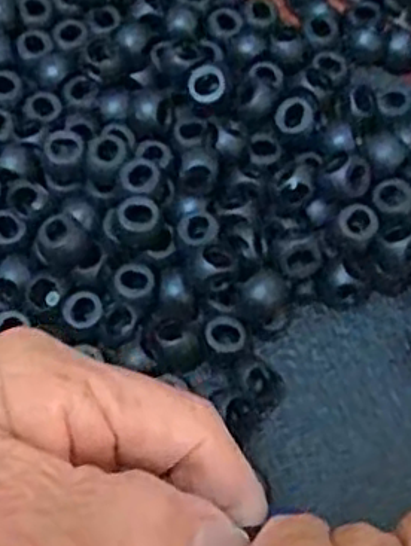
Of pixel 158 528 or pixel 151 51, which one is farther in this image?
pixel 151 51

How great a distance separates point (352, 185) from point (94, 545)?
0.570ft

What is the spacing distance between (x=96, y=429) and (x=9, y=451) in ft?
0.065

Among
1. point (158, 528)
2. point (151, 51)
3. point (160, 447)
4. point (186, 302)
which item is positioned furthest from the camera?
point (151, 51)

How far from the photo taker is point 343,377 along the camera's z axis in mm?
299

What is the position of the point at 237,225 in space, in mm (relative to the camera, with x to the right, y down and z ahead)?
(11, -16, 299)

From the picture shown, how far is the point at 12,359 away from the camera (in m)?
0.184

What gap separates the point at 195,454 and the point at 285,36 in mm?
204

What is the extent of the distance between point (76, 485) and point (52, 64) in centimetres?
20.7

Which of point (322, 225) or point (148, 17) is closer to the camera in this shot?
point (322, 225)

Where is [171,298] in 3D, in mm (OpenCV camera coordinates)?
(-12, 9, 293)

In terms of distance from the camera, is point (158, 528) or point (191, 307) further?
point (191, 307)

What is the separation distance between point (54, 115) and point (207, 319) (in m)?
0.100

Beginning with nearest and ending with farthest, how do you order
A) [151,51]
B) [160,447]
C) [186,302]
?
[160,447] → [186,302] → [151,51]

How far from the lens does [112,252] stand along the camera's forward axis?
299 mm

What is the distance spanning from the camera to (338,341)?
30.6 centimetres

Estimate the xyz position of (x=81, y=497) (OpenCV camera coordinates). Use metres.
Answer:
(-0.025, 0.045, 0.167)

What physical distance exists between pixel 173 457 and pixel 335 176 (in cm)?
13.8

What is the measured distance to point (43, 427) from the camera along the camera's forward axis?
176 mm

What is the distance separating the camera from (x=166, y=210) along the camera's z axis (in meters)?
0.310

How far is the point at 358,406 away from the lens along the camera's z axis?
0.296 meters

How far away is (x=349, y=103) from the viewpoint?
1.087ft

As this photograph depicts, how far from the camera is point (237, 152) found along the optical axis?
1.012ft
